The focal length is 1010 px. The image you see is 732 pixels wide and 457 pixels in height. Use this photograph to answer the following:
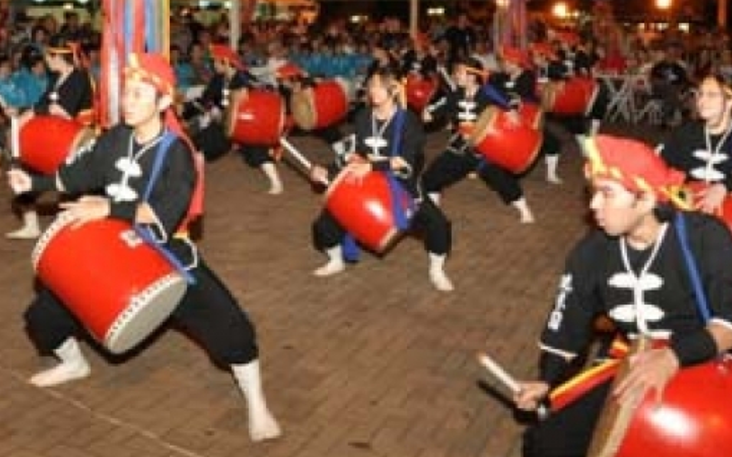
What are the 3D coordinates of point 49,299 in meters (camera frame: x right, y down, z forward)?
(-1.34, 0.30, 4.20)

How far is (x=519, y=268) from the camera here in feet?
23.1

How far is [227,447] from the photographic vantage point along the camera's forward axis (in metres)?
4.01

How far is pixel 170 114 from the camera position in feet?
13.7

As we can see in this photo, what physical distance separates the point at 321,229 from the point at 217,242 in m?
1.38

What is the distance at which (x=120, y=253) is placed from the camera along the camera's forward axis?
3651 millimetres

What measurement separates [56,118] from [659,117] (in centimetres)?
1210

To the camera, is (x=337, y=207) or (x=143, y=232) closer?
(x=143, y=232)

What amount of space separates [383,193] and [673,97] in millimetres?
11556

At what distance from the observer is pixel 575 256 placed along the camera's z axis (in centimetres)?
335

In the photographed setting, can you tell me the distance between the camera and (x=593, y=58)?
17383mm

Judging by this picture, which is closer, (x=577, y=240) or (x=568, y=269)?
(x=568, y=269)

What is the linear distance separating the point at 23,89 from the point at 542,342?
7.90 meters

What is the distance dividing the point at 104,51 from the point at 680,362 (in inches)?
131

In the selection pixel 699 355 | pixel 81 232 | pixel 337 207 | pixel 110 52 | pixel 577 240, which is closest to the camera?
pixel 699 355

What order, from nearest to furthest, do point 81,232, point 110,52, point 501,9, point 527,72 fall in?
point 81,232 → point 110,52 → point 527,72 → point 501,9

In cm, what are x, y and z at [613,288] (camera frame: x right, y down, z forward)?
(78, 19, 324)

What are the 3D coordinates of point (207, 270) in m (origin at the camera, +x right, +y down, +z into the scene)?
(-0.64, 0.17, 4.04)

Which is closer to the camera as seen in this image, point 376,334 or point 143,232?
point 143,232

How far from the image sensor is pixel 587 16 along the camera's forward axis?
89.2 feet

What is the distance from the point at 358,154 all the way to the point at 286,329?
4.28 ft

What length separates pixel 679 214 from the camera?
3.14 m

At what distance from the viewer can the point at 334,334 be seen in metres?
5.48
